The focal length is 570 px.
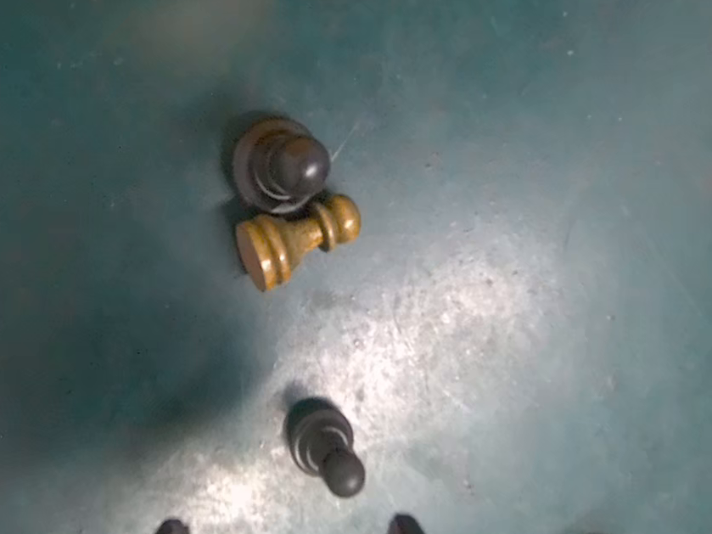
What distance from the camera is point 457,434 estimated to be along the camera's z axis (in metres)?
0.152

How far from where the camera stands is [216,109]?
124mm

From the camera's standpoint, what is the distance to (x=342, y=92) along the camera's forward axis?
0.133 m

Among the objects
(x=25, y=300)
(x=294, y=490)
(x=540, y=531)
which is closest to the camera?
(x=25, y=300)

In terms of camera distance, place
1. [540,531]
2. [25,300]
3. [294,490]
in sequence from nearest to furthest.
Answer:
[25,300] < [294,490] < [540,531]

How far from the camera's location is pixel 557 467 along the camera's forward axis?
0.537 ft

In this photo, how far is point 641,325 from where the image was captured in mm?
167

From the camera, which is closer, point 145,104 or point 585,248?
point 145,104

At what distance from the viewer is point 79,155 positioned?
0.115 metres

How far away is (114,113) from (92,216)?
0.022 metres

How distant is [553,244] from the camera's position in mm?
155

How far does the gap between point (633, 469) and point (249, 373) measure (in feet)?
0.368

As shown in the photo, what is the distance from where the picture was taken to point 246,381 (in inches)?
5.23

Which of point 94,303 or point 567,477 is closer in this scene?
point 94,303

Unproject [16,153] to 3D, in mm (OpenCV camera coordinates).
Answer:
(-72, -22, 111)

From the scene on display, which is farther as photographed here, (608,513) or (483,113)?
(608,513)

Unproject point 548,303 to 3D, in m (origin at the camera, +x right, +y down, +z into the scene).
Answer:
(0.049, 0.008, 0.157)

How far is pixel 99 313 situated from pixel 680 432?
0.525ft

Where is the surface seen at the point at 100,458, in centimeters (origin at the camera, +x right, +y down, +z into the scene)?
(-5.8, 4.0, 12.4)

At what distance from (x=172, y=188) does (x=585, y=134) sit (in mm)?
105

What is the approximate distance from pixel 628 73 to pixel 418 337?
0.278 ft

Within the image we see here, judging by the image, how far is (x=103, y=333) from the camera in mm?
121

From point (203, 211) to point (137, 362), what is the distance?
35mm
